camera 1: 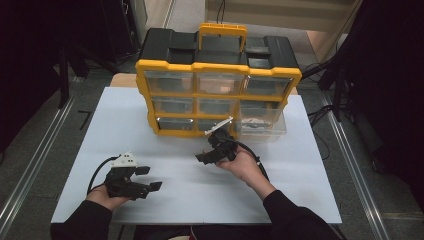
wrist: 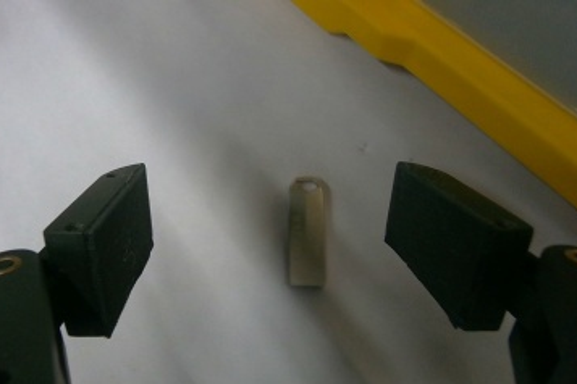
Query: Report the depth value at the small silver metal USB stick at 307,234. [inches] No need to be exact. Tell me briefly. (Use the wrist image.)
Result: Somewhere near 5 inches.
